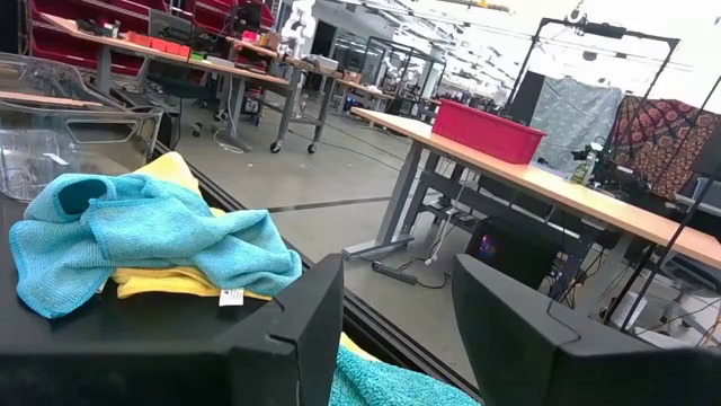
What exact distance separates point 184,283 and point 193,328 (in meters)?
0.050

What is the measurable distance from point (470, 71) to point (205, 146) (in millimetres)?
3436

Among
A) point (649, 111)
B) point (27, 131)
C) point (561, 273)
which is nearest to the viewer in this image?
point (27, 131)

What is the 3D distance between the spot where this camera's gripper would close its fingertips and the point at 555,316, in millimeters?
49

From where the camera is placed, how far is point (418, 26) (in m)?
4.941

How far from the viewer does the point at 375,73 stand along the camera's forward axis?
16.430ft

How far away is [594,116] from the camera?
136.53 inches

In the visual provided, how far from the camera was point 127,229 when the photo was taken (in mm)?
310

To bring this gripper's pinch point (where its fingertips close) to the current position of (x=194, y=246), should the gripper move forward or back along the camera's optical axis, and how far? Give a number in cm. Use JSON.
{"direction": "forward", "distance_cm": 22.8}

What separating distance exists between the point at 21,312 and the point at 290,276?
20.8 cm

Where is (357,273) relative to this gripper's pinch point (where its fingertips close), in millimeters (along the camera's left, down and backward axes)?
(39, 366, -1992)

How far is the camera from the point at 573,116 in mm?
3590

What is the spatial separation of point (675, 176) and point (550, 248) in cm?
94.3

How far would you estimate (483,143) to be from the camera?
209.7 centimetres

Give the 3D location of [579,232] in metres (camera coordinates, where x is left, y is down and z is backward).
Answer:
(-1.190, 0.145, -1.989)

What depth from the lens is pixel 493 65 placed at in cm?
466.3

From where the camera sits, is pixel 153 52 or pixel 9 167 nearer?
pixel 9 167

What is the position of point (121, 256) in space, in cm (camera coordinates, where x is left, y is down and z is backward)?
(20.2, 4.2, -30.3)

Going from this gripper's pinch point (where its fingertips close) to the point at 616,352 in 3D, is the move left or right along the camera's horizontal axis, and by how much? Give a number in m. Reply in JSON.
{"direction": "right", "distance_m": 0.027}

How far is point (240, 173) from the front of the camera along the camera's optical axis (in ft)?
9.827

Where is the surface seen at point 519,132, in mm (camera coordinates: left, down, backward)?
(-866, -407, -2001)

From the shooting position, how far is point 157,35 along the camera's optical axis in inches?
138.14

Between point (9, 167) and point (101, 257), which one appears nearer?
point (101, 257)

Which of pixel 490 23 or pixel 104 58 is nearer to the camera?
pixel 104 58

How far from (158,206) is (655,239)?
5.224ft

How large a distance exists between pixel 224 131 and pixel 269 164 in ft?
3.091

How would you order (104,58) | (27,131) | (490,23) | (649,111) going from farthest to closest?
(490,23) → (104,58) → (649,111) → (27,131)
